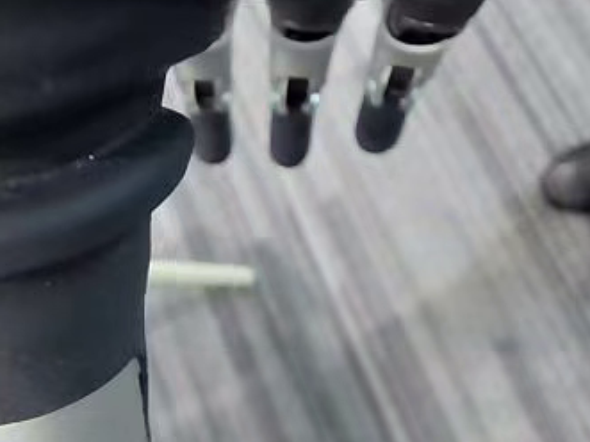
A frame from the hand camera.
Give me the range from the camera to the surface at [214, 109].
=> 0.152 metres.
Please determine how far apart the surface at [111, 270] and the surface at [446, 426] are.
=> 0.610 metres.
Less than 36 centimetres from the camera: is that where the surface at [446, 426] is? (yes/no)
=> No.
